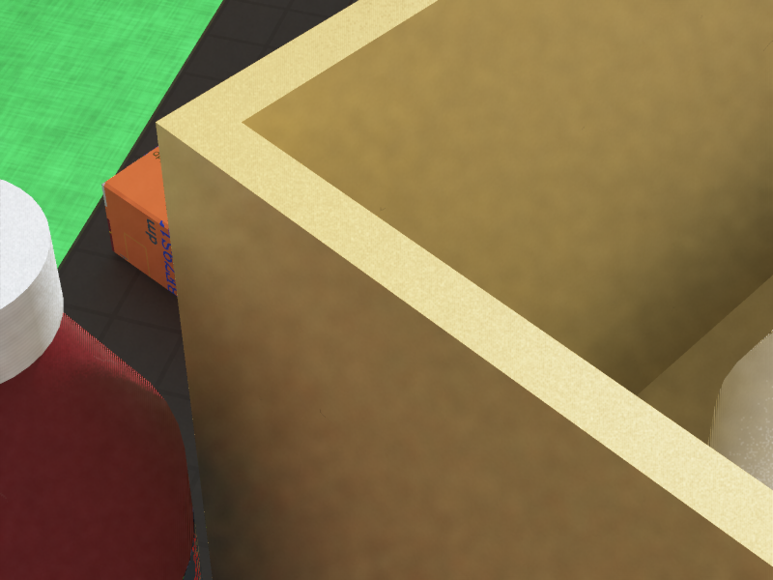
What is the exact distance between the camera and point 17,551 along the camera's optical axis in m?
0.22

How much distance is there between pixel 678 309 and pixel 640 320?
0.066ft

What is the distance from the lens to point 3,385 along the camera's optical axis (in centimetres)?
21.3

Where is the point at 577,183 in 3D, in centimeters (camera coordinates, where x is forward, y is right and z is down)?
(31.1, 3.8, -2.1)

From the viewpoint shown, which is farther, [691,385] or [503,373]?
[691,385]

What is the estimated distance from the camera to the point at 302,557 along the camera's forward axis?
10.48 inches

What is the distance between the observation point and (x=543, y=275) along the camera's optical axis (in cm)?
32.3

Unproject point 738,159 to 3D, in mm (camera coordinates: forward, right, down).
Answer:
(369, 83, -30)

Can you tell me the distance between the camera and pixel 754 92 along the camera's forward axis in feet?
1.16

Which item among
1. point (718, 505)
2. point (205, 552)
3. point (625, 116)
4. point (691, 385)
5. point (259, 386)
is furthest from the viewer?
point (691, 385)

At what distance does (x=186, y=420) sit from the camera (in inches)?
15.75

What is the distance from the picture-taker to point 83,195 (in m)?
1.71

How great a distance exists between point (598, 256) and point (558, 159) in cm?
4.4

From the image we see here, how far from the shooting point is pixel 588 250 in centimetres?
33.3

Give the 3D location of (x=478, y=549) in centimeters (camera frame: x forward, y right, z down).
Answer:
(21.9, 1.3, 3.6)

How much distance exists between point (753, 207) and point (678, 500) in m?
0.23

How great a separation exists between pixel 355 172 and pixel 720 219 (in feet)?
0.52

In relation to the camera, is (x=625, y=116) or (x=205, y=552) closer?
(x=625, y=116)

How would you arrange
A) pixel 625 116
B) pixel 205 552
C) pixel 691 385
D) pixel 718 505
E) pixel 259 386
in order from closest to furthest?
pixel 718 505, pixel 259 386, pixel 625 116, pixel 205 552, pixel 691 385

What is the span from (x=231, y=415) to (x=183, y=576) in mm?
27

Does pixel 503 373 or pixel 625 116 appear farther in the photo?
pixel 625 116

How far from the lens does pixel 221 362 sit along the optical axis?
9.76 inches

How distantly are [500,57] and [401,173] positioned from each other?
2.6cm
